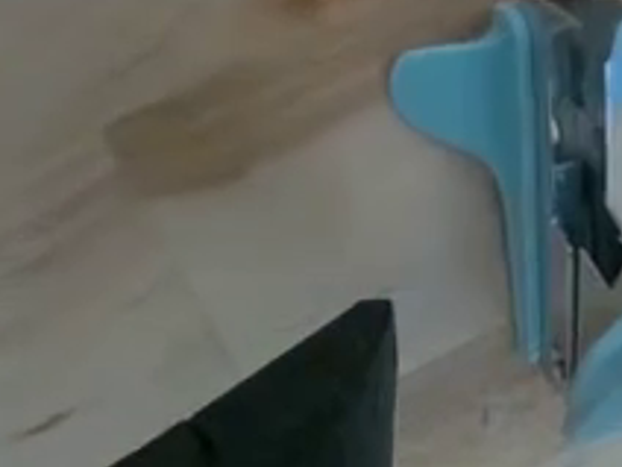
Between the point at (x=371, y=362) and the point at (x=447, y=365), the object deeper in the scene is the point at (x=447, y=365).
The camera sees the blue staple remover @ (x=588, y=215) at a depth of twelve centimetres.
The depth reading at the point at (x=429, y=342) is thirteen centimetres.
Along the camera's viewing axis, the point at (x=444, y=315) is thirteen centimetres out.
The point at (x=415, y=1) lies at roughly eleven centimetres from the camera.
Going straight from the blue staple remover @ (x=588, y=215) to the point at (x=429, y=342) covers three centimetres.
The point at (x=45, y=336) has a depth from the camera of twelve centimetres.
